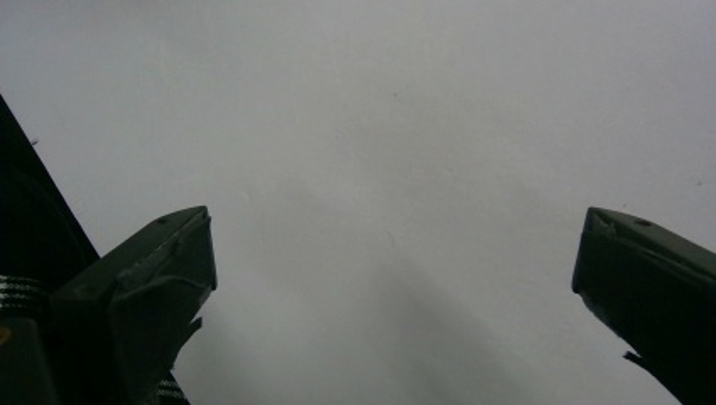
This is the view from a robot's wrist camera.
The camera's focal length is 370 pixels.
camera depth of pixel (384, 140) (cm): 17.9
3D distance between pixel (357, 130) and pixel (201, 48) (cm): 10.7
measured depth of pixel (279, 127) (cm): 18.4
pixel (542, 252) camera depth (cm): 15.3
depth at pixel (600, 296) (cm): 8.0
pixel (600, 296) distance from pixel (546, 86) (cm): 14.4
